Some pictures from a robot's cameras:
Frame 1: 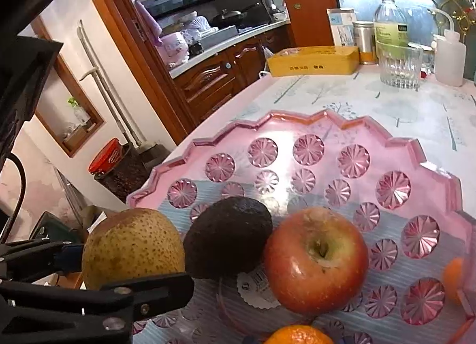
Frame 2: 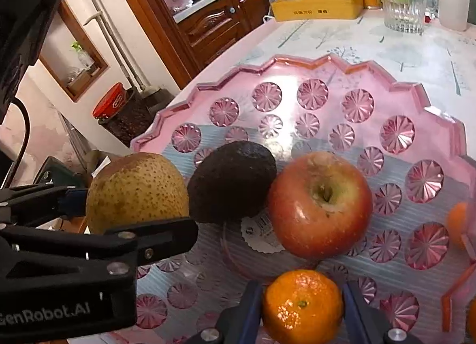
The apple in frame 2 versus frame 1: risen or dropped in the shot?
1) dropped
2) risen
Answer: 2
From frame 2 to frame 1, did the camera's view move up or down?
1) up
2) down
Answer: 1
